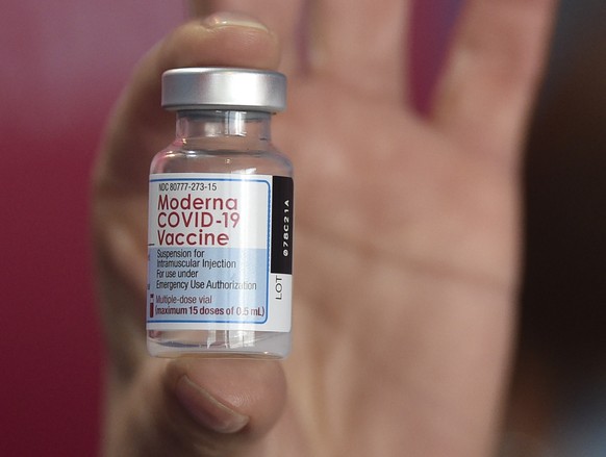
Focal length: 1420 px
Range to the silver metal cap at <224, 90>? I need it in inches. 9.2
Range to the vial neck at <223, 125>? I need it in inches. 9.5
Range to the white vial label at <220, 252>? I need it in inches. 9.1
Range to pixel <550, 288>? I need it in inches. 11.1
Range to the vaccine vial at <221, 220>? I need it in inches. 9.0
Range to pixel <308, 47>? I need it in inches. 11.4
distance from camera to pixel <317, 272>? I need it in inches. 11.4
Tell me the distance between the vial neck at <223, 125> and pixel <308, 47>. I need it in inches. 2.1
